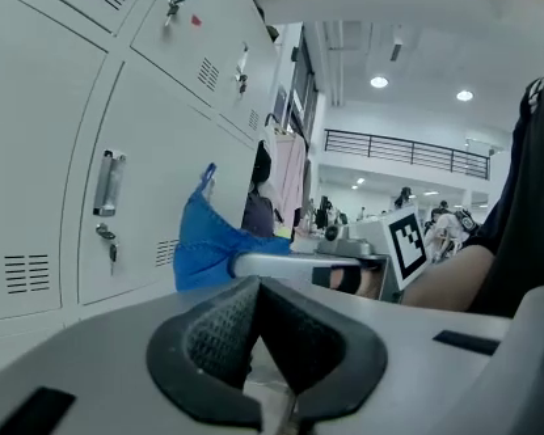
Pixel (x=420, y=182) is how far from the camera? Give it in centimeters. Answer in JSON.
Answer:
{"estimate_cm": 504.2}
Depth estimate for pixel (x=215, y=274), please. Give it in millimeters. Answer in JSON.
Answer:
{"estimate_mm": 142}
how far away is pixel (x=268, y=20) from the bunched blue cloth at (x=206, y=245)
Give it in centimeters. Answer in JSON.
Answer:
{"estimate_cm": 193.8}
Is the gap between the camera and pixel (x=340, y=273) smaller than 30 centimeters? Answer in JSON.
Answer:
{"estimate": true}
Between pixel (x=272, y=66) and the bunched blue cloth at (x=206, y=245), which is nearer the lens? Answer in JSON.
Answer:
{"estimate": "bunched blue cloth at (x=206, y=245)"}
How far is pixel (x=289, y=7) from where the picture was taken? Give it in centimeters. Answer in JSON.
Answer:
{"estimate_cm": 104.0}
